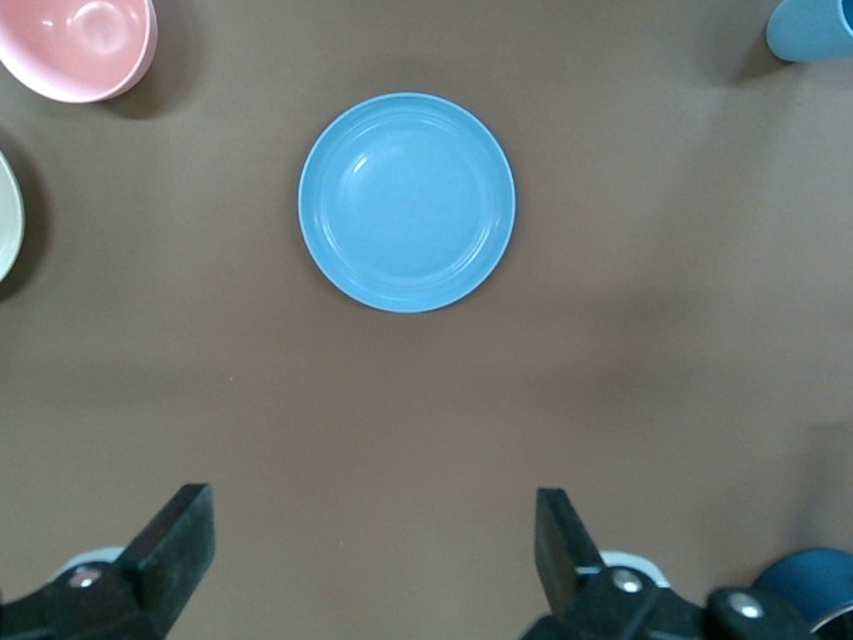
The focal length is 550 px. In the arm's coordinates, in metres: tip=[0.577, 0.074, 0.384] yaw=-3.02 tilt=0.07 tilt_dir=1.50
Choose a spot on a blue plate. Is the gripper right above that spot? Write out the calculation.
Blue plate: pixel (407, 199)
Going straight down, the gripper lands at: (405, 291)
Gap right in the image: about 0.003 m
Gap up in the image: about 0.088 m
Image right, in the arm's axes = (cos(yaw), sin(yaw)) = (cos(-3.02), sin(-3.02)) = (-0.993, -0.121)
Image up, in the arm's axes = (-sin(yaw), cos(yaw)) = (0.121, -0.993)
Move = gap right * image right + gap up * image up = 0.003 * (-0.993, -0.121) + 0.088 * (0.121, -0.993) = (0.008, -0.088) m
Goal = tip + move = (0.577, 0.074) + (0.008, -0.088) = (0.585, -0.014) m
Length of the move = sqrt(0.008^2 + (-0.088)^2) = 0.088 m
Lined up (within 0.02 m)? 0.088 >= 0.02, so no
